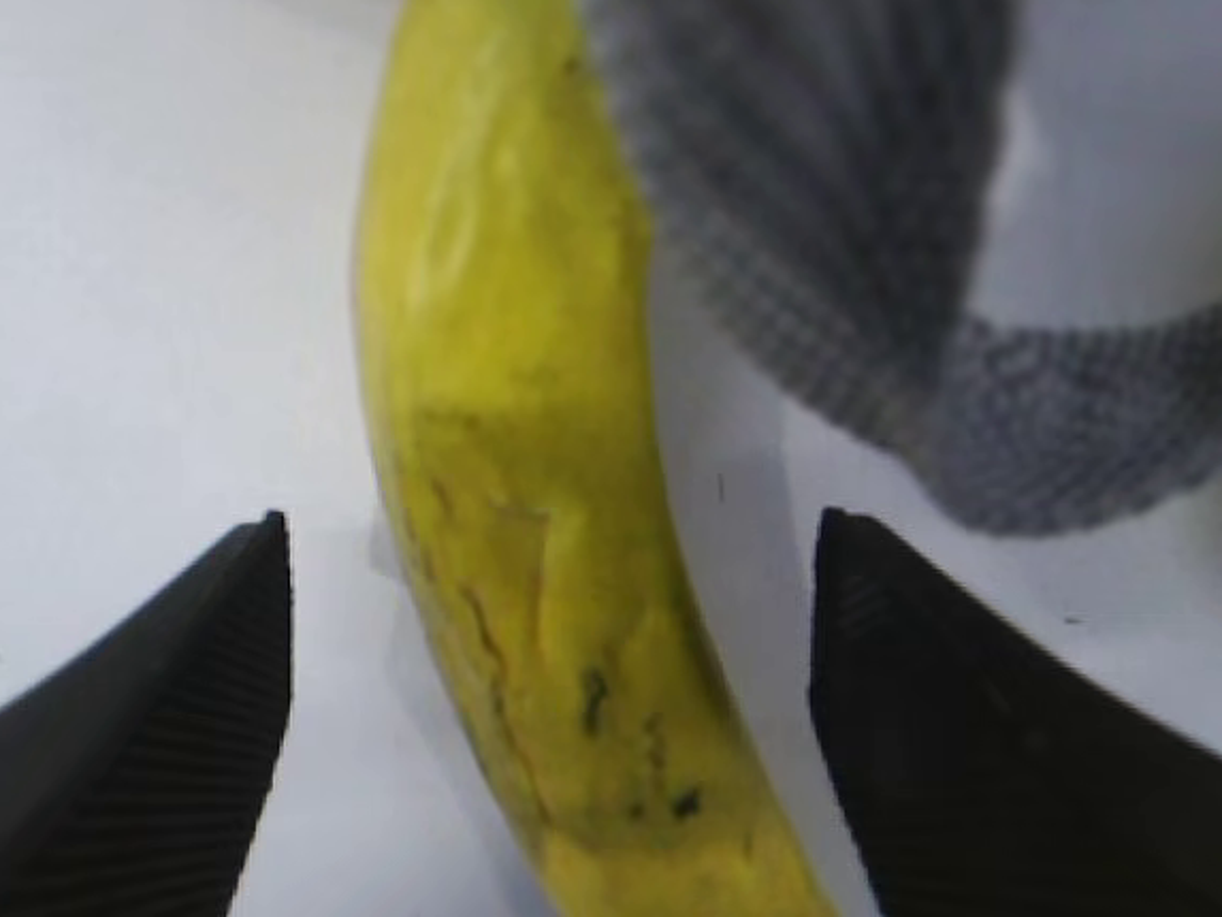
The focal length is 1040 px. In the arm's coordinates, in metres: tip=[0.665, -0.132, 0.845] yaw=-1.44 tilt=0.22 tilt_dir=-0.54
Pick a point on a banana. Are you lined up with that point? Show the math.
Banana: at (512, 468)
Where the gripper would land: (551, 586)
Error right in the picture ≈ -0.004 m
Error up in the picture ≈ 0.016 m
Picture right, in the arm's axes = (cos(yaw), sin(yaw)) = (cos(-1.44), sin(-1.44)) = (0.130, -0.991)
Picture up, in the arm's axes = (-sin(yaw), cos(yaw)) = (0.991, 0.130)
Move = error right · picture right + error up · picture up = -0.004 · (0.130, -0.991) + 0.016 · (0.991, 0.130) = (0.015, 0.006) m
Target = tip + move = (0.665, -0.132) + (0.015, 0.006) = (0.680, -0.126) m
Length of the move = √(0.015² + 0.006²) = 0.016 m
Lined up (within 0.02 m)? 0.016 < 0.02, so yes
